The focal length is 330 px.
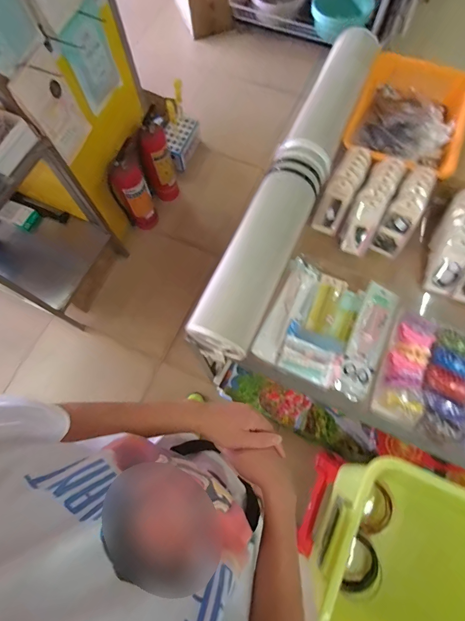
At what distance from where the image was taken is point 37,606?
18.2cm

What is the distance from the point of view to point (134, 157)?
5.187 ft

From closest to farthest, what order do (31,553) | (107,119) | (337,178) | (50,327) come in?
(31,553) → (337,178) → (107,119) → (50,327)

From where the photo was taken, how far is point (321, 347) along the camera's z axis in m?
0.80

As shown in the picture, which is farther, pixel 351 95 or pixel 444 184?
pixel 351 95

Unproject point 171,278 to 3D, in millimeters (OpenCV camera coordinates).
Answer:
(-391, -202, 2107)

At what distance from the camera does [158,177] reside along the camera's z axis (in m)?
1.82

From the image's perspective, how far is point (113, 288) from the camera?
1.98 m

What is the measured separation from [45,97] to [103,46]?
32.9cm

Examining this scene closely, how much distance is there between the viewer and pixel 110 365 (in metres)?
1.78

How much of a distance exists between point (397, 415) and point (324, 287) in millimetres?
351

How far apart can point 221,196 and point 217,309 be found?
1.54 metres

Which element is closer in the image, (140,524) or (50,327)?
(140,524)

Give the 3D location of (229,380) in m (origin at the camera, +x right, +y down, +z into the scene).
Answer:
(-0.015, 0.292, 1.386)

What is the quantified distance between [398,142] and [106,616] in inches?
45.20

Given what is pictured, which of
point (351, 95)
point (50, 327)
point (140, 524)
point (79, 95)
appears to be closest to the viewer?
point (140, 524)

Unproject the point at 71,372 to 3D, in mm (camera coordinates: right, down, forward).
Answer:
(-880, 338, 1806)

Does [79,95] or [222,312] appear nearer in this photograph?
[222,312]

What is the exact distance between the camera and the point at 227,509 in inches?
16.30

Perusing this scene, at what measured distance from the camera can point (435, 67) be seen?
107.5 centimetres

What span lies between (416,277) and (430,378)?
0.874 ft

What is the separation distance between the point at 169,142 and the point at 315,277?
1668 mm

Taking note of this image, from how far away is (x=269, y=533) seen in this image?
1.444 ft
